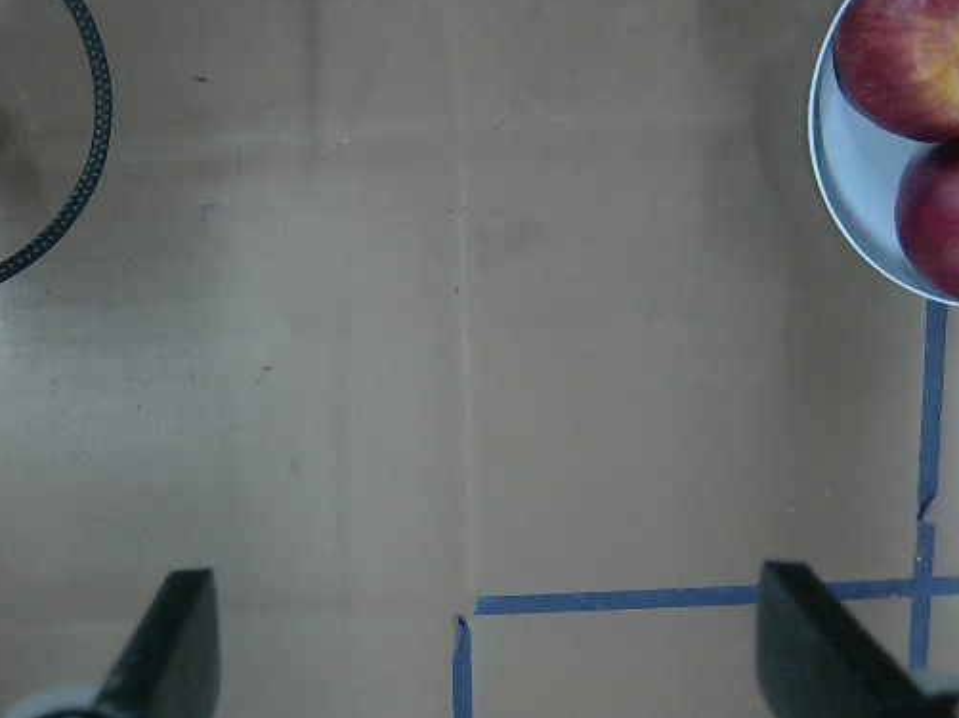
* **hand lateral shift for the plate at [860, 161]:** 194 mm to the right
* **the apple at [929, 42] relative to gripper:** 189 mm to the right, then 129 mm up, then 198 mm forward
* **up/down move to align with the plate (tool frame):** 84 mm up
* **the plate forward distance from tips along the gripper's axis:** 259 mm
